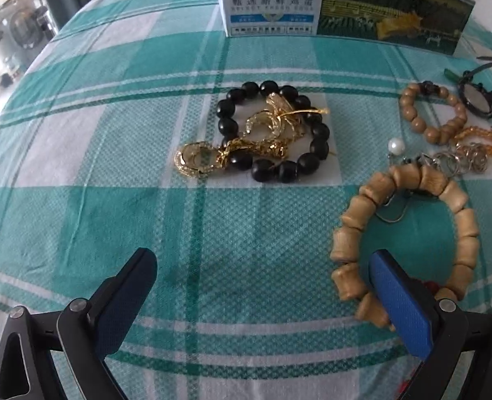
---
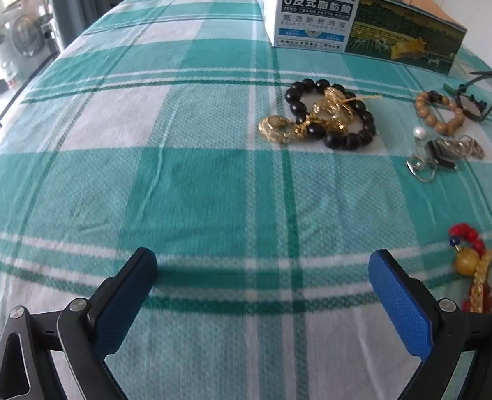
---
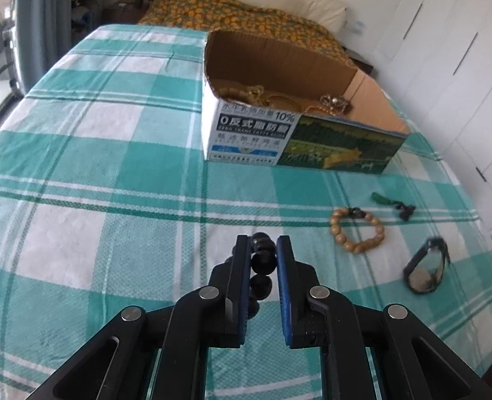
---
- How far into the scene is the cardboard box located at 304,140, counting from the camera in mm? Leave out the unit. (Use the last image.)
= 273
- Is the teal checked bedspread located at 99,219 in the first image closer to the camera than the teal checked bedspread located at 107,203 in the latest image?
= Yes.
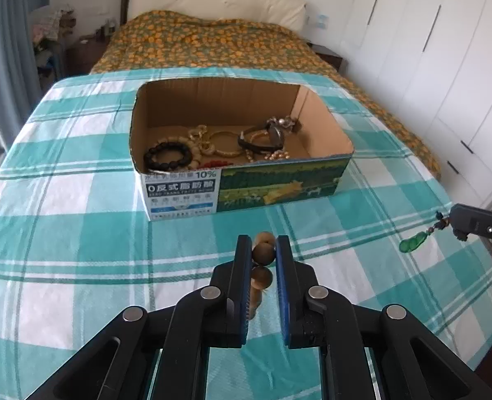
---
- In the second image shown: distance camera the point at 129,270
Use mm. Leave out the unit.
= 91
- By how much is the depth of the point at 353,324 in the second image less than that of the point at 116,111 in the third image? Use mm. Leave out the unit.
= 185
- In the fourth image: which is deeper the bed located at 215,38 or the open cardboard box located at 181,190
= bed
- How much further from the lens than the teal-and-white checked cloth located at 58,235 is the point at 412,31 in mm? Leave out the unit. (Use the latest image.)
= 1216
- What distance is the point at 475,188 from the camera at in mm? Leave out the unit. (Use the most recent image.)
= 1297
